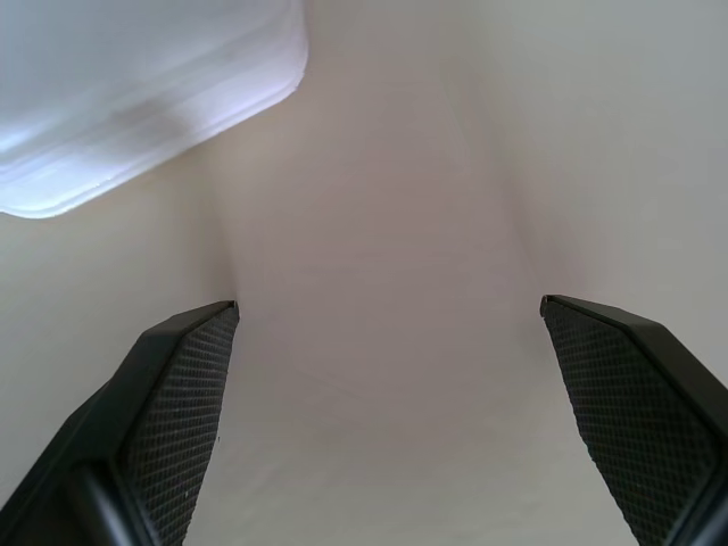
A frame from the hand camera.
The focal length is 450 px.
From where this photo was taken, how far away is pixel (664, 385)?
6.2 cm.
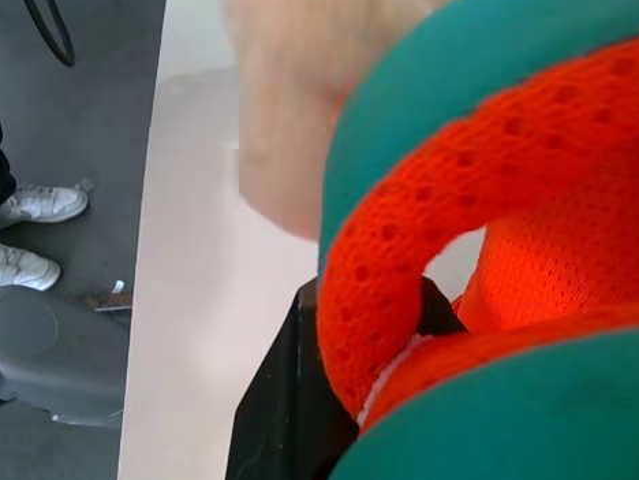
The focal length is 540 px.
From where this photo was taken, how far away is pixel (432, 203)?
5.5 cm.
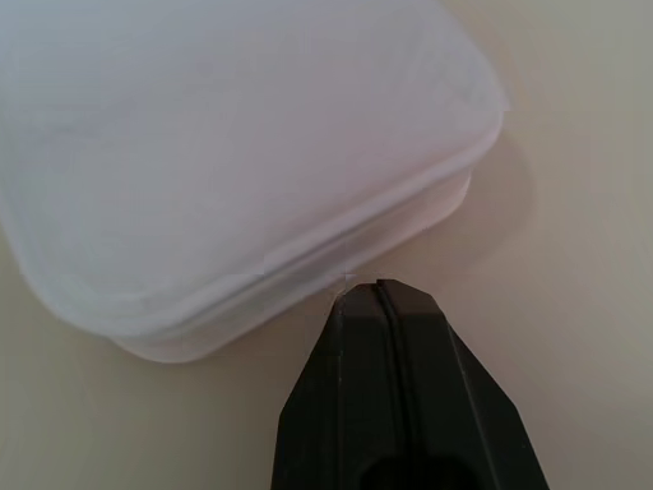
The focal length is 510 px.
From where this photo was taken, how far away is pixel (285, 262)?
8.2 cm.
